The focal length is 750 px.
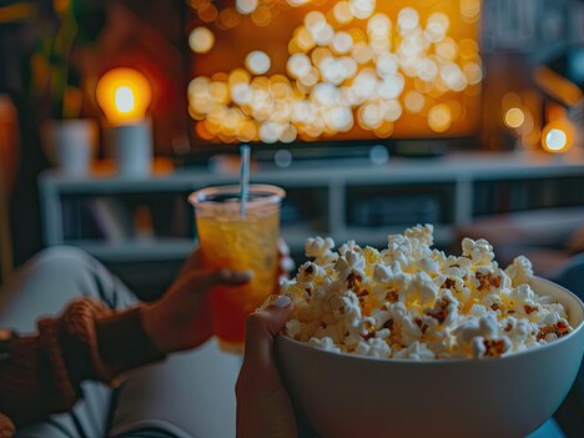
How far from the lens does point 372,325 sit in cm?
54

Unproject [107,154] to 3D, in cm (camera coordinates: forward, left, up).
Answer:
(301, 73, 26)

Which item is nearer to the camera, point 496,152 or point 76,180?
point 76,180

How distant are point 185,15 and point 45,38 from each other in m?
0.54

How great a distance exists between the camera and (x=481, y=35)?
9.13ft

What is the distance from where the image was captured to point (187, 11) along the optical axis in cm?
266

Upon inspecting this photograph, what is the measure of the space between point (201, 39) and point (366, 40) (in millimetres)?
595

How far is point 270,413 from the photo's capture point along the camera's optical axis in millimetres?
572

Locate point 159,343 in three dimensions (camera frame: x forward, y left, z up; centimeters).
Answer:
(97, 17, -16)

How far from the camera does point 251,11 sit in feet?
8.82

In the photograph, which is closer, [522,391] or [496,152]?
[522,391]

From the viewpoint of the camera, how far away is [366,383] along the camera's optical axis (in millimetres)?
519

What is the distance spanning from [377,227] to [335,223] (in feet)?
0.54

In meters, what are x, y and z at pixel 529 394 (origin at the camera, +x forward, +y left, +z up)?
(0.53, -0.17, -0.13)

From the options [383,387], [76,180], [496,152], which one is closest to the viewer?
[383,387]

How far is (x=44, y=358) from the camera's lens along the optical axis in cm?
91

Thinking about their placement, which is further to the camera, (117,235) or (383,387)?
(117,235)

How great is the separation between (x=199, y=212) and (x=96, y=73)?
6.87 ft

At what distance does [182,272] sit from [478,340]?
62 cm

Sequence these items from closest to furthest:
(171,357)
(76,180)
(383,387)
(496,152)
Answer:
(383,387), (171,357), (76,180), (496,152)

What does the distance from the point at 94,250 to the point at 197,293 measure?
5.90ft

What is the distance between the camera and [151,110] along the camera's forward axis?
299 cm

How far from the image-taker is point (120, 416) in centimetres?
97
